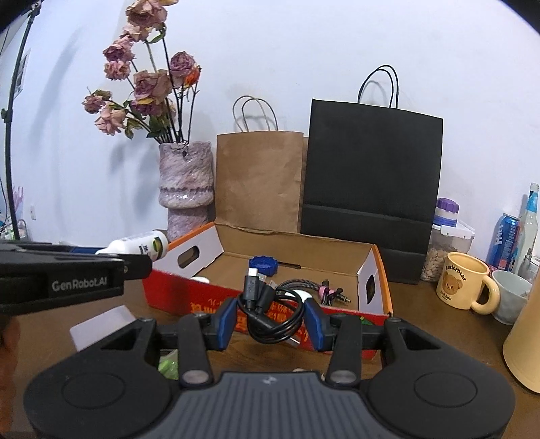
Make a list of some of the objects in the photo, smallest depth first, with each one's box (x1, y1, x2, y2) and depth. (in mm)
- white plastic bottle: [96, 230, 169, 262]; 201 mm
- yellow bear mug: [436, 252, 500, 314]; 335 mm
- clear plastic jar: [421, 220, 475, 282]; 406 mm
- black paper bag: [301, 75, 443, 283]; 410 mm
- blue plastic object: [249, 256, 278, 277]; 449 mm
- red cardboard box: [143, 223, 392, 325]; 468 mm
- marbled flower vase: [159, 142, 214, 241]; 513 mm
- brown paper bag: [215, 96, 304, 232]; 515 mm

